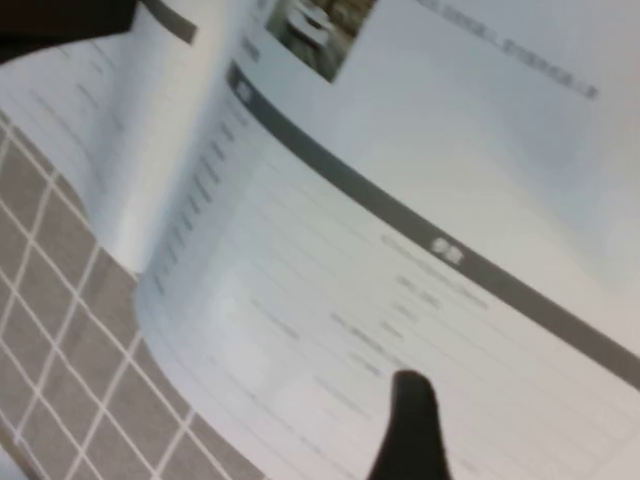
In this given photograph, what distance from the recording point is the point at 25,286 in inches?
14.05

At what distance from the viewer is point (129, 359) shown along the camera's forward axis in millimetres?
311

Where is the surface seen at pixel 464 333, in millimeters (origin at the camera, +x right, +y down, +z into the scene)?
(45, 29, 192)

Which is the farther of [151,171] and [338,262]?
[151,171]

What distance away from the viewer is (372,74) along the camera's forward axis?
19.3 cm

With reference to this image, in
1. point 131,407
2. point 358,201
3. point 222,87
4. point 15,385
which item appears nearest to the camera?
point 358,201

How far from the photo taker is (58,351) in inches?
13.58

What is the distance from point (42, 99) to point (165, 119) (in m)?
0.098

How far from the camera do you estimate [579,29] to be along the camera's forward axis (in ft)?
0.526

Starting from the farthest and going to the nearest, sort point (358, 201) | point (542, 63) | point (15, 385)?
point (15, 385)
point (358, 201)
point (542, 63)

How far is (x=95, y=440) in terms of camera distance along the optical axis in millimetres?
337

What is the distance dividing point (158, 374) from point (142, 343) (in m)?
0.017

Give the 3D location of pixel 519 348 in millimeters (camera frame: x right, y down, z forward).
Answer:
(59, 32, 184)

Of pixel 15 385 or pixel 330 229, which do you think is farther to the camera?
pixel 15 385

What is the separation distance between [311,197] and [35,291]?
0.214 meters

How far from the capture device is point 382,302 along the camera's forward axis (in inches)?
8.10

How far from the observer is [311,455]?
0.236 m

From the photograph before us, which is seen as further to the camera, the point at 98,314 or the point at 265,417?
the point at 98,314

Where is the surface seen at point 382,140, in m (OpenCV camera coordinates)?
(0.019, -0.031, 0.194)

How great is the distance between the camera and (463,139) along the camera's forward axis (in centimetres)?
18.1

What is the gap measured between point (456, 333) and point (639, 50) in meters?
0.092

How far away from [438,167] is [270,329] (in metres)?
0.092

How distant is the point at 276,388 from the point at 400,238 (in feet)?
0.274
